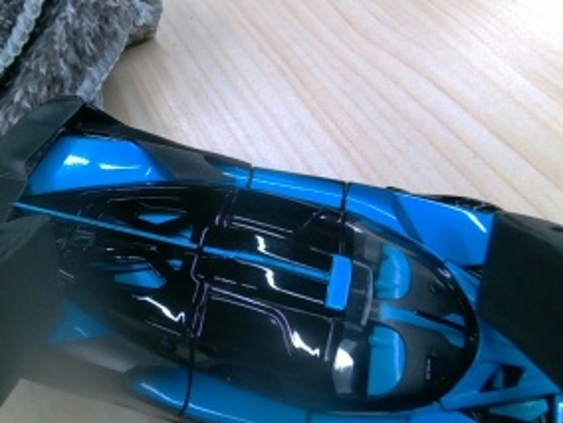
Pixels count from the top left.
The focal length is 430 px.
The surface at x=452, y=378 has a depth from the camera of 92 millimeters.
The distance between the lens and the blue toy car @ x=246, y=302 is 86 millimeters.
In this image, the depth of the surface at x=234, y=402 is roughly 86 millimeters.
